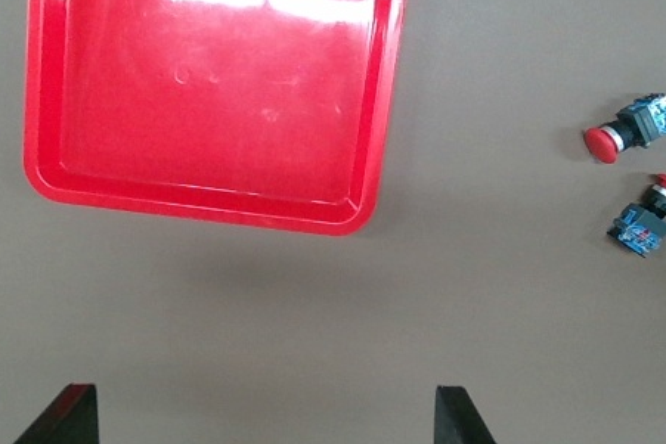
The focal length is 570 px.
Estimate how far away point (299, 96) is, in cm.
54.9
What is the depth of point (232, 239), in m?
0.575
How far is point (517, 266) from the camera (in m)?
0.583
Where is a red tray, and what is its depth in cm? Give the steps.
Pixel: (213, 64)
Edge pixels: (28, 49), (390, 96)
Size in pixels = √((390 − 28)² + (96 − 49)²) = 365 px
Physical size ≈ 32.7 cm
Distance from the camera = focal length × physical size / size in pixels = 570 × 32.7 / 365 = 51.1 cm
